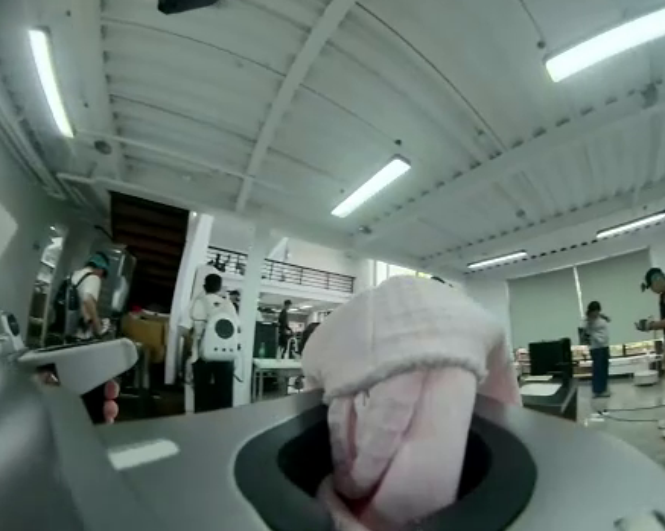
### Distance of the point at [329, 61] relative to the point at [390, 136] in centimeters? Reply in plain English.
Going straight from the point at [390, 136] to the point at [329, 61] covers 82 cm.

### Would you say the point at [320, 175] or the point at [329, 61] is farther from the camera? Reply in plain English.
Of the point at [320, 175] and the point at [329, 61], the one sitting further away is the point at [320, 175].

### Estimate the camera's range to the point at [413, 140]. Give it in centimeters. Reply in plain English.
The point at [413, 140] sits 182 cm from the camera.

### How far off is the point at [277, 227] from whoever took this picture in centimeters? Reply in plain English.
The point at [277, 227] sits 336 cm from the camera.

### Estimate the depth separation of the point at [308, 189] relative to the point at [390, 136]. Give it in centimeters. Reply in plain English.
The depth offset of the point at [308, 189] relative to the point at [390, 136] is 97 cm.

